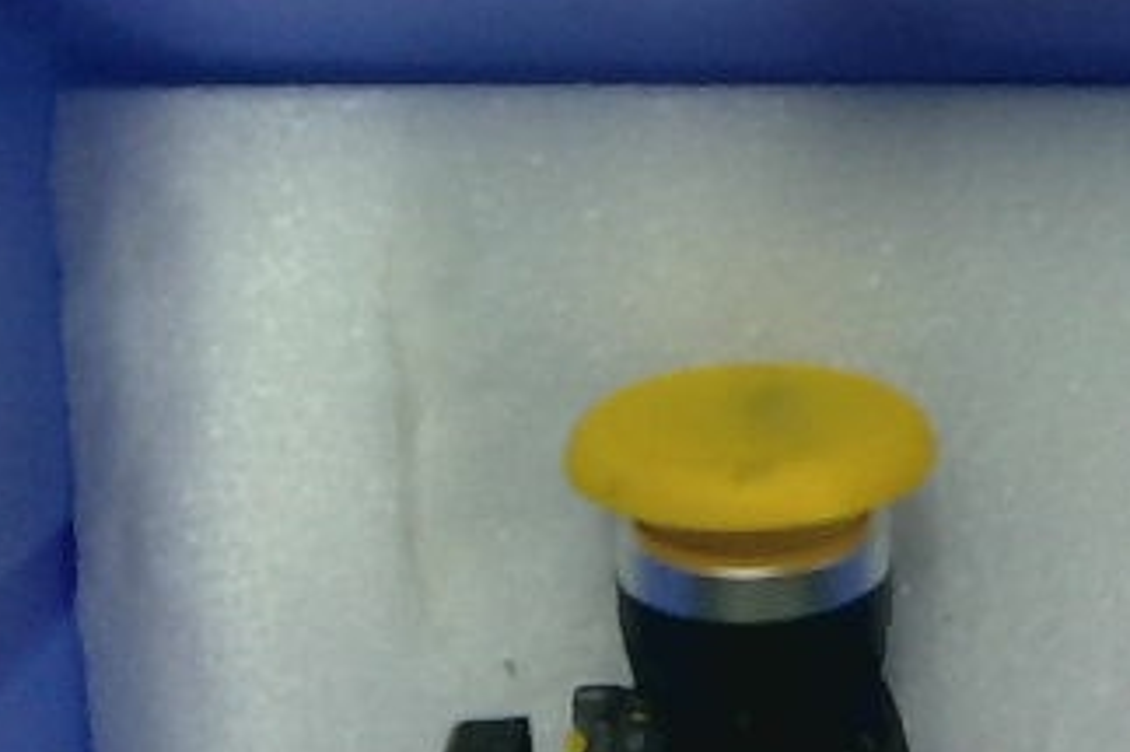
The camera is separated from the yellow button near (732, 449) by 6.4 inches.
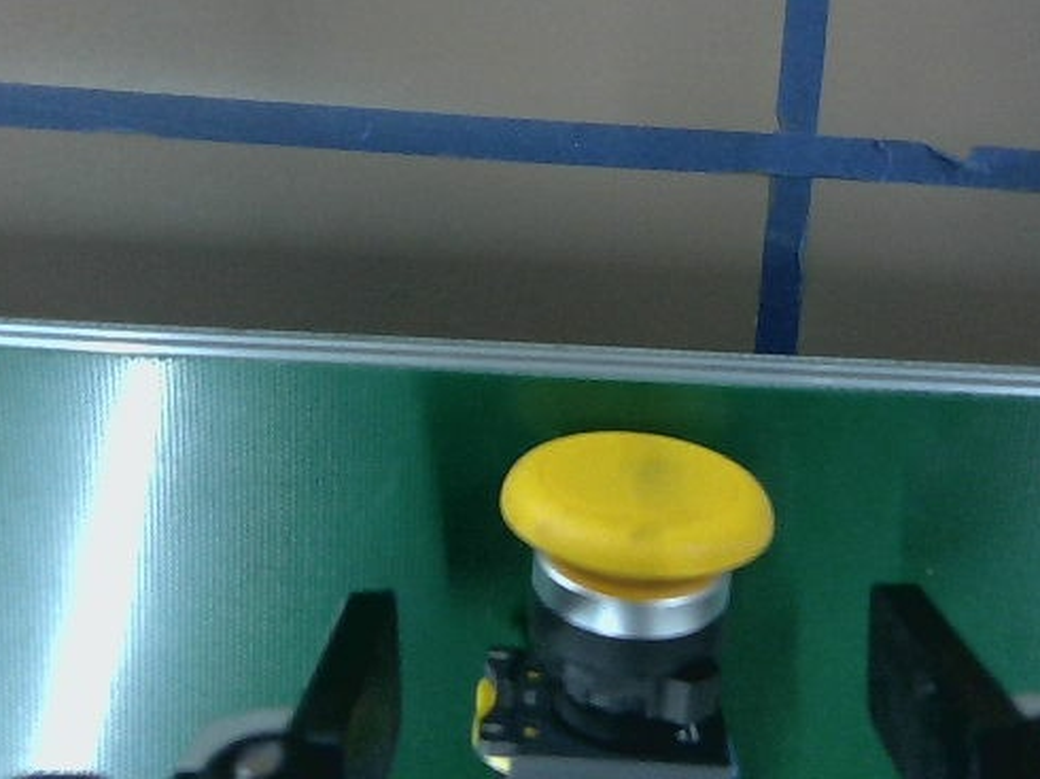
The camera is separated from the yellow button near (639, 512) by 5.8 inches.
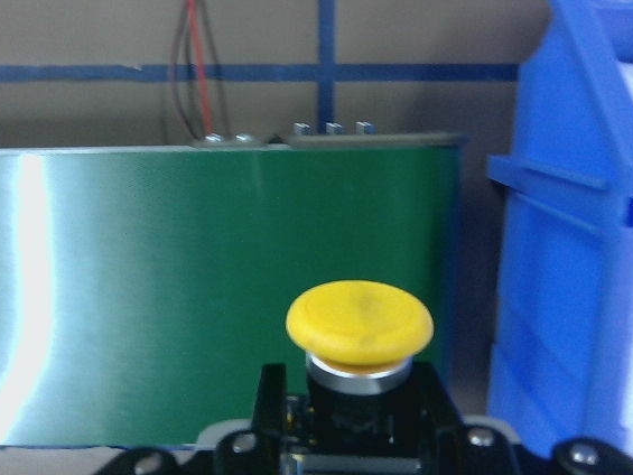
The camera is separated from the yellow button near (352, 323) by 5.6 inches.
